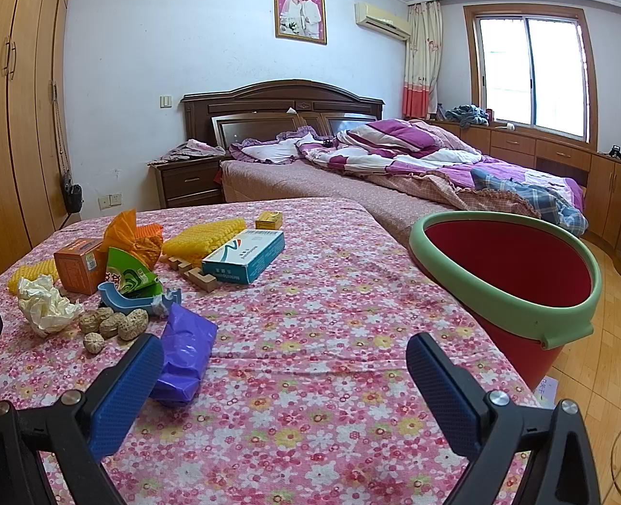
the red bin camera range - 37.2 centimetres.
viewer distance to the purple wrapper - 14.4 centimetres.
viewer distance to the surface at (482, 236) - 38.1 centimetres.
